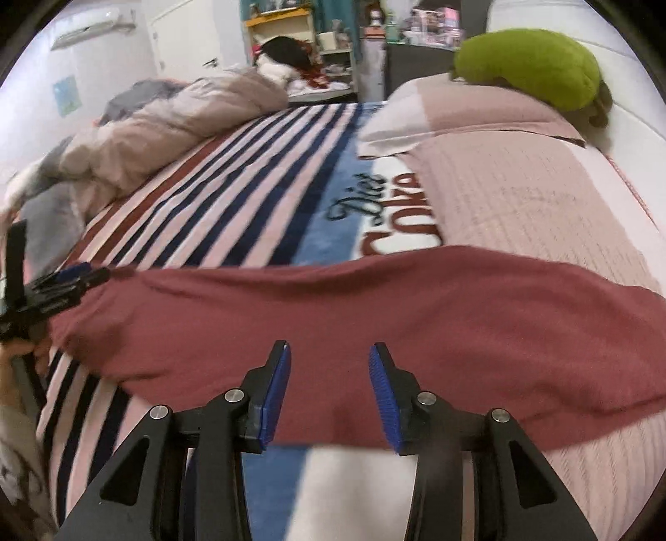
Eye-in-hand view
- Find the depth of pixel (528, 332). (Unit: centimetres)
= 13
- How long would a straight line from pixel (369, 194) to pixel (387, 488) be (centimetres)?
= 36
- How far does pixel (415, 181) lie from the point of view of this shot (centimetres)?
= 37
